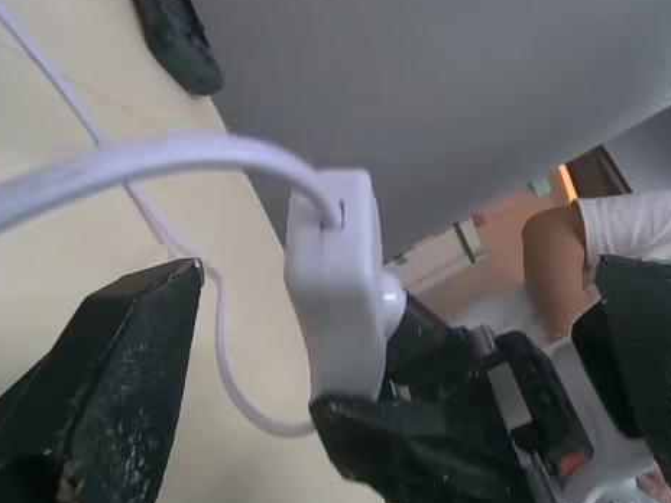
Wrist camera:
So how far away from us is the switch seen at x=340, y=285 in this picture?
About 9.1 cm
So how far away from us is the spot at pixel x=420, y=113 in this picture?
About 80.9 cm
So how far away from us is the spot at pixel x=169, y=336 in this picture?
About 8.7 cm
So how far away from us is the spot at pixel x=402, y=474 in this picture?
About 13.1 cm
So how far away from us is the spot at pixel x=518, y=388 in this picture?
About 17.0 cm
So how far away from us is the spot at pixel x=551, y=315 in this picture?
About 80.9 cm
